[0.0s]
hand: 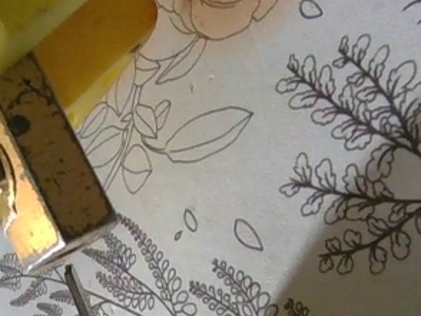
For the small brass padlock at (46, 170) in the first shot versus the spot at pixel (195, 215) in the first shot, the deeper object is the spot at pixel (195, 215) in the first shot.
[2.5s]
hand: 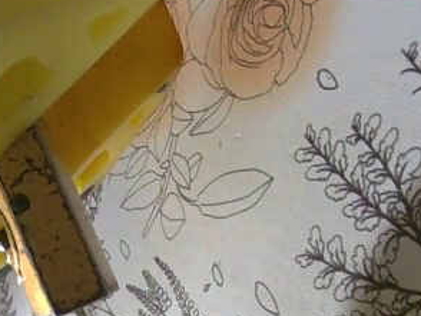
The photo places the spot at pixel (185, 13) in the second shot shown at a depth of 12 centimeters.
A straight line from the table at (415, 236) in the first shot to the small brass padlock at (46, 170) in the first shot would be 5 centimeters long.
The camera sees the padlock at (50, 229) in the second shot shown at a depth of 7 centimeters.
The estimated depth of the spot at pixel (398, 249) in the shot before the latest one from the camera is 8 centimeters.
